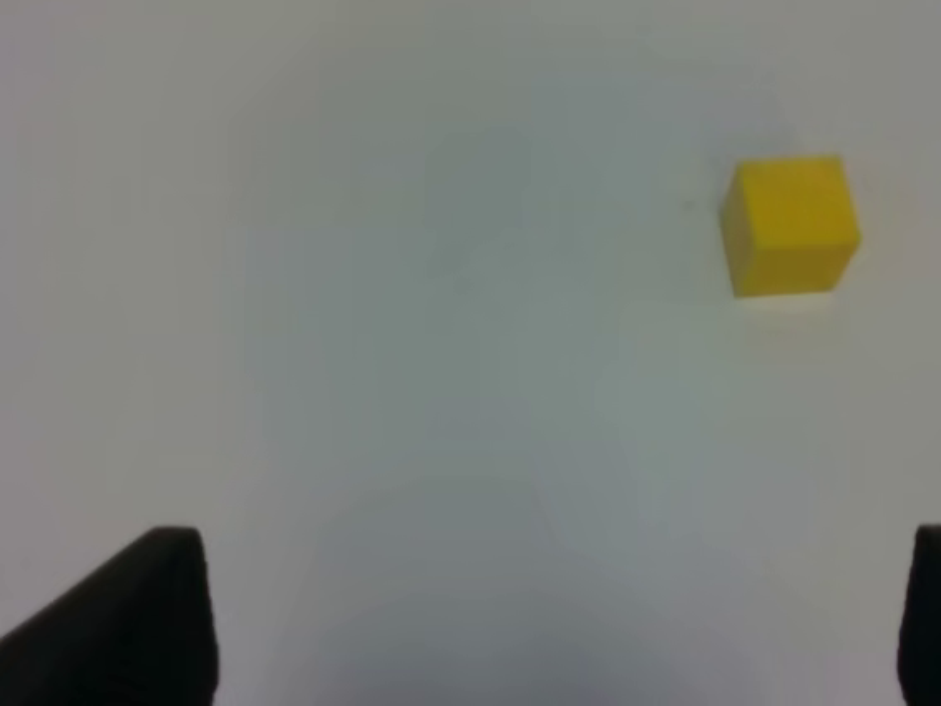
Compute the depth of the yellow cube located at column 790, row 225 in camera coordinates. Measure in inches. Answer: Its depth is about 13.9 in.
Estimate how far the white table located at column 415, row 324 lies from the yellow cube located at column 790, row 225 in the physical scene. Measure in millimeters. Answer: Straight line: 139 mm.
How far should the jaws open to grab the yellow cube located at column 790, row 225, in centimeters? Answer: 5.0 cm wide.
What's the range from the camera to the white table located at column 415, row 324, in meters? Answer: About 0.368 m from the camera.
